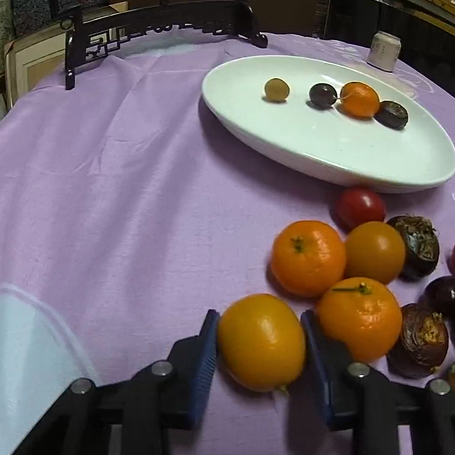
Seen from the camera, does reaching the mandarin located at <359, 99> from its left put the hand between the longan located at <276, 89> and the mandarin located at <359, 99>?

yes

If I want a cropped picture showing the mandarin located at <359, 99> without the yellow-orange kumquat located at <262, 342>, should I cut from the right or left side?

left

